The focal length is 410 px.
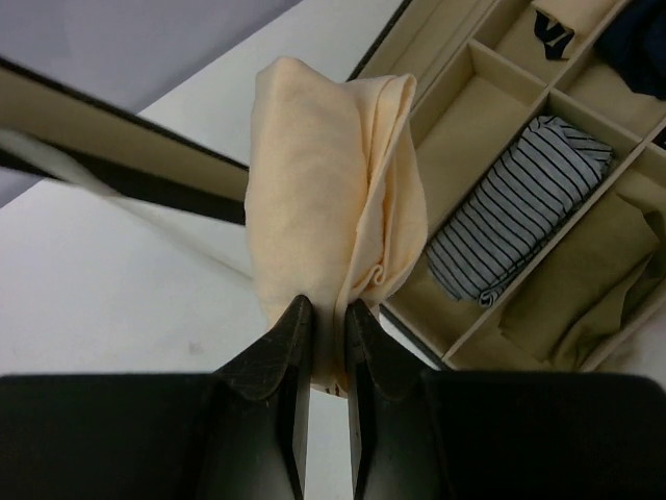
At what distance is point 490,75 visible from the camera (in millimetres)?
273

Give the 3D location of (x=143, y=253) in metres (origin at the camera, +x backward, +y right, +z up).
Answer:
(-0.426, -0.196, -0.005)

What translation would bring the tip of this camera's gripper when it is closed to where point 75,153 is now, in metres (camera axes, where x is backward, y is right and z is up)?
(-0.012, -0.099, 0.057)

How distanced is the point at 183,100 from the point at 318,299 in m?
0.359

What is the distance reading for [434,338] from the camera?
0.269 m

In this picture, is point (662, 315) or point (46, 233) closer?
point (662, 315)

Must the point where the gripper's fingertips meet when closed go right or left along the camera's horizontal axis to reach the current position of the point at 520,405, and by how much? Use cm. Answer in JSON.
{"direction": "right", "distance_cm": 1.8}

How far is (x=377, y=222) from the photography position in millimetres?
133

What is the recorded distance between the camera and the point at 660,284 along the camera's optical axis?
0.217m

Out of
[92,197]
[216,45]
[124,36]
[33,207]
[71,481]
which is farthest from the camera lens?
[33,207]

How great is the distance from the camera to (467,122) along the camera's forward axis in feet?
0.955

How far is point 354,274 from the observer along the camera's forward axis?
128 millimetres

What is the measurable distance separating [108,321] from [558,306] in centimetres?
43.1

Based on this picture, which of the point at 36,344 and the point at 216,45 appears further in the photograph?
the point at 36,344

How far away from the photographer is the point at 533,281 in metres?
0.244

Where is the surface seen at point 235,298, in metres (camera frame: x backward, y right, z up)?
(-0.375, -0.087, -0.046)

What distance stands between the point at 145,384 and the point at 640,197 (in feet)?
0.915

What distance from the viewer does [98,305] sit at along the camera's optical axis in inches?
17.78

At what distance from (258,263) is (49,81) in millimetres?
110

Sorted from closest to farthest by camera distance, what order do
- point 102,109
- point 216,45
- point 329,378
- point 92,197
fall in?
point 329,378 → point 102,109 → point 216,45 → point 92,197

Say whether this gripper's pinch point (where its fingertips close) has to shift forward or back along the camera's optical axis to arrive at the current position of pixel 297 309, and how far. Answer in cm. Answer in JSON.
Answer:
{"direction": "back", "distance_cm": 2.2}

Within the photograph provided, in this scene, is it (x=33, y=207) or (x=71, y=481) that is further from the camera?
(x=33, y=207)

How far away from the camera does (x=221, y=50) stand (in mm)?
395

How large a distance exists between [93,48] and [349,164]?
332 mm

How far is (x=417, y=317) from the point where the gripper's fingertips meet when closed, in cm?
15.0

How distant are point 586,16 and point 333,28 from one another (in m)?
0.191

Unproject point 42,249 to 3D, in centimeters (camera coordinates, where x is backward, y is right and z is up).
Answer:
(-49.8, -35.5, -0.1)
